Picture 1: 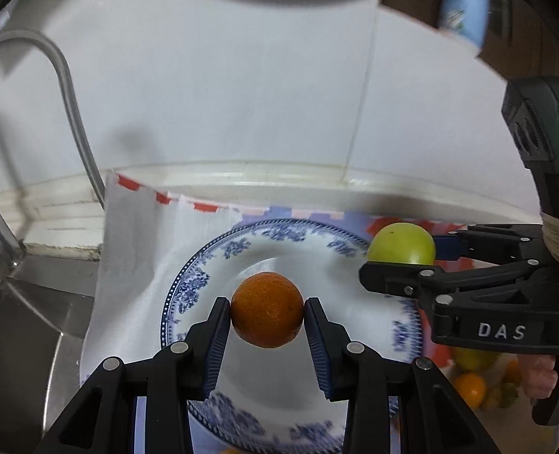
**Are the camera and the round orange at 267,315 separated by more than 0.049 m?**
yep

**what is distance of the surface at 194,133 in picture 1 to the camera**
0.215 m

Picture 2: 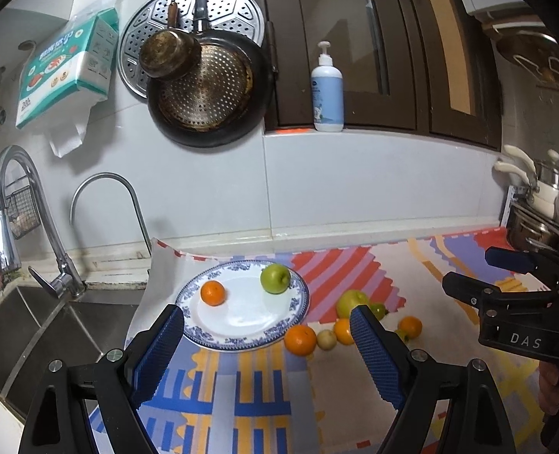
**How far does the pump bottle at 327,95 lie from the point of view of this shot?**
0.385 m

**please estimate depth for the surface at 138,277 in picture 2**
0.449 m

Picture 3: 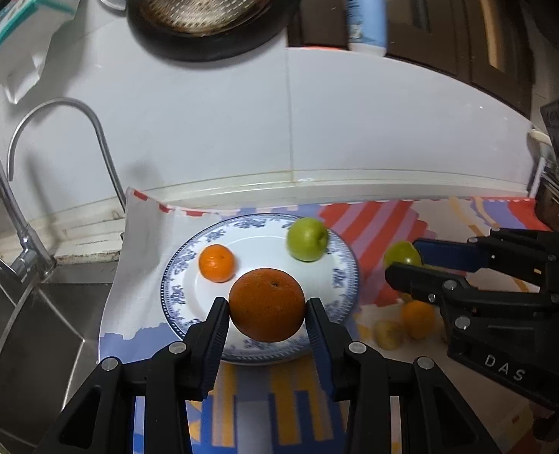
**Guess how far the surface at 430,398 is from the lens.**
0.042 m

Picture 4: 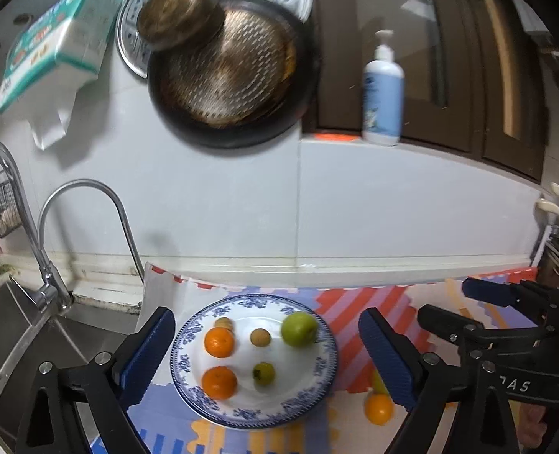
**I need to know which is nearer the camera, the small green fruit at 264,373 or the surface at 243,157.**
the small green fruit at 264,373

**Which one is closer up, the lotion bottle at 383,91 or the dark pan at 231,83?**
the dark pan

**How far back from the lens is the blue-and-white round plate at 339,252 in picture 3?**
0.270 m

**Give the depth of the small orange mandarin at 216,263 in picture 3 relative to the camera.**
0.233 m

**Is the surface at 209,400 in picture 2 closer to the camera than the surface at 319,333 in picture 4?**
yep

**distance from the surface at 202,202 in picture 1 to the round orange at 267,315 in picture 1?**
0.172 m

